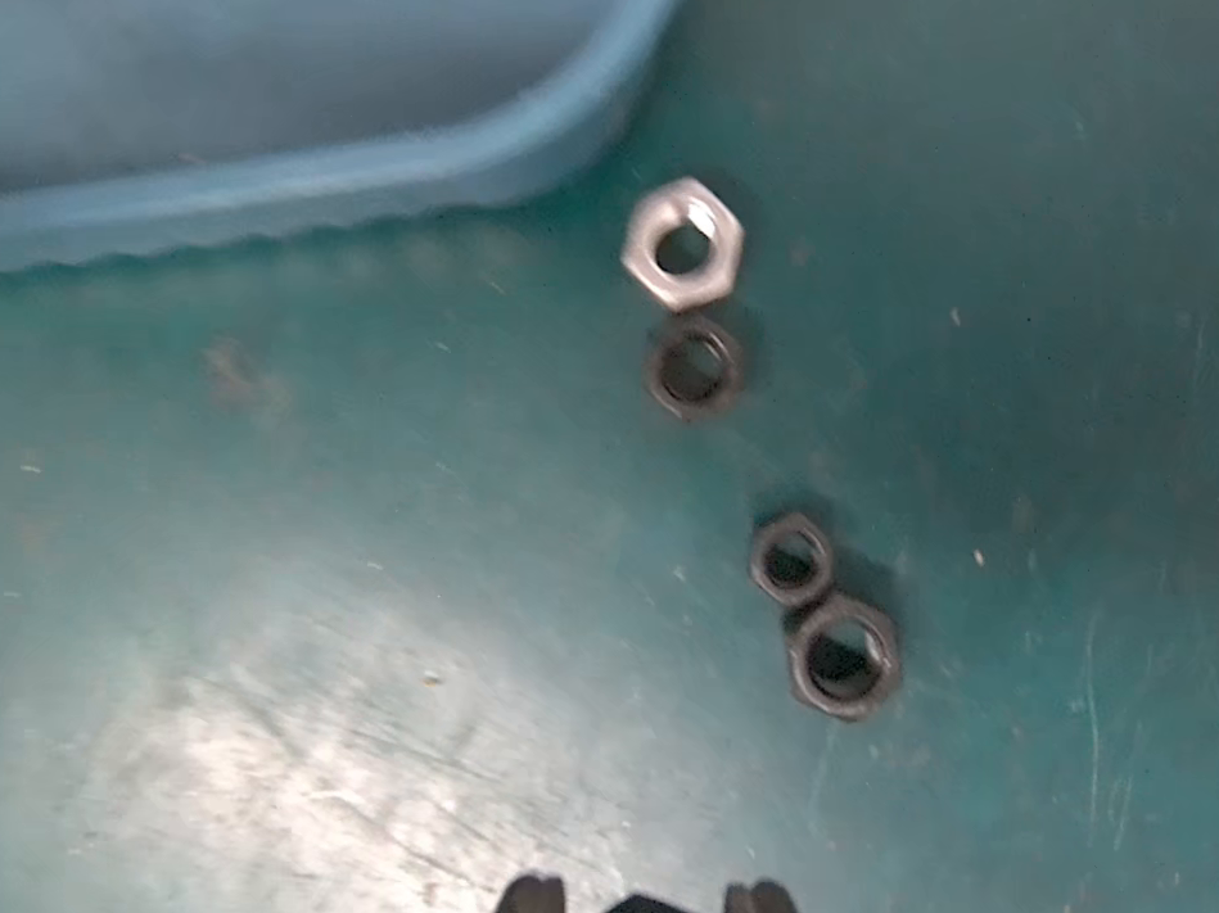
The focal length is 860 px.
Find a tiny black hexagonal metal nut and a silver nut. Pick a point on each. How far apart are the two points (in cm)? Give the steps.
Tiny black hexagonal metal nut: at (844, 667), depth: about 19.7 cm
Silver nut: at (681, 207), depth: about 19.3 cm
Offset in the image plane: about 10.4 cm
Depth offset = 19.7 - 19.3 = 0.4 cm
Total distance = sqrt(offset in the image plane^2 + depth offset^2) = sqrt(10.4^2 + 0.4^2) = 10.4 cm
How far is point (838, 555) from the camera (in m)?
0.20
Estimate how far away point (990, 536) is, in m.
0.20
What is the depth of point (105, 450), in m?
0.21
